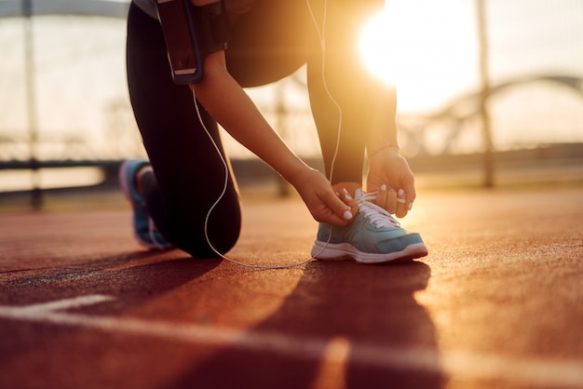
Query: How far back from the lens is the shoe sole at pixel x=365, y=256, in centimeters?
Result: 193.5 cm
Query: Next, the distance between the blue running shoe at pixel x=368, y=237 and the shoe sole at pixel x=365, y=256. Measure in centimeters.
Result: 3.7 cm
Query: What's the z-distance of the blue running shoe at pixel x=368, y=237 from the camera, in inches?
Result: 75.8 in
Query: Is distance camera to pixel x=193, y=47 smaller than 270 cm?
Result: yes
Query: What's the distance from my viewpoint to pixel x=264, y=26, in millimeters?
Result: 2142 mm
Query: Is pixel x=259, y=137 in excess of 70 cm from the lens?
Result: yes
